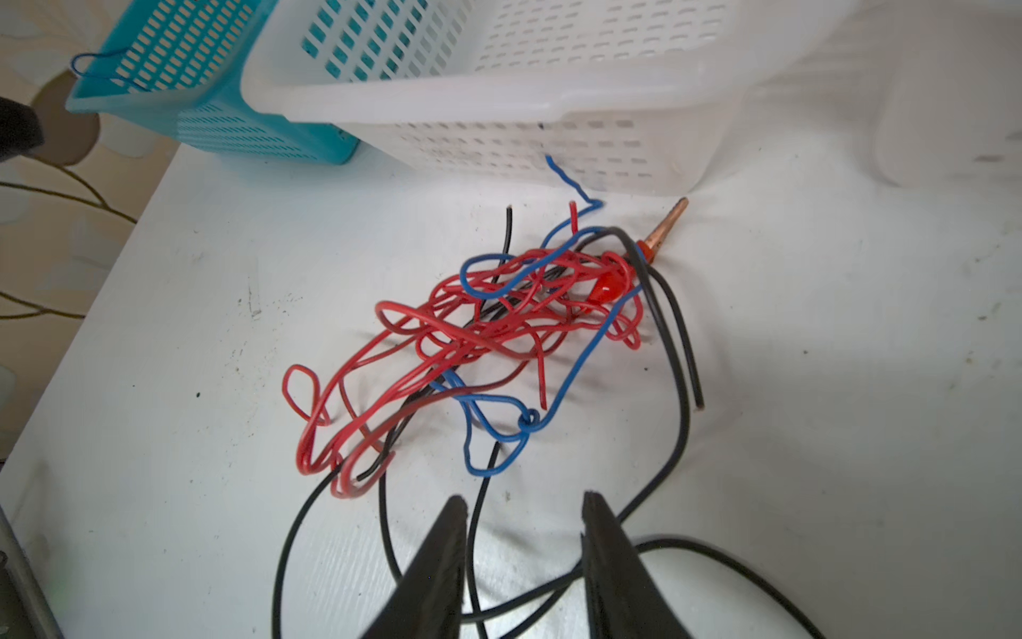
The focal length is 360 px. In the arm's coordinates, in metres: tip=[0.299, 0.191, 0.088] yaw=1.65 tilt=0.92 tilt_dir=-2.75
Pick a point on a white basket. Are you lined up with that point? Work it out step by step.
White basket: pixel (612, 85)
Where the gripper would land if it went straight down: (584, 496)
Offset right in the image ~ 0.039 m
Offset up in the image ~ 0.095 m
Image right, in the arm's axes = (cos(yaw), sin(yaw)) = (cos(1.65), sin(1.65)) = (-0.079, 0.997)
Image up, in the arm's axes = (-sin(yaw), cos(yaw)) = (-0.997, -0.079)
Move = offset right * image right + offset up * image up = 0.039 * (-0.079, 0.997) + 0.095 * (-0.997, -0.079) = (-0.098, 0.031) m
New position = tip + move = (0.299, 0.191) + (-0.098, 0.031) = (0.201, 0.222) m
Length of the move = sqrt((-0.098)**2 + 0.031**2) = 0.103 m
Lined up (within 0.02 m)? 0.103 >= 0.02, so no
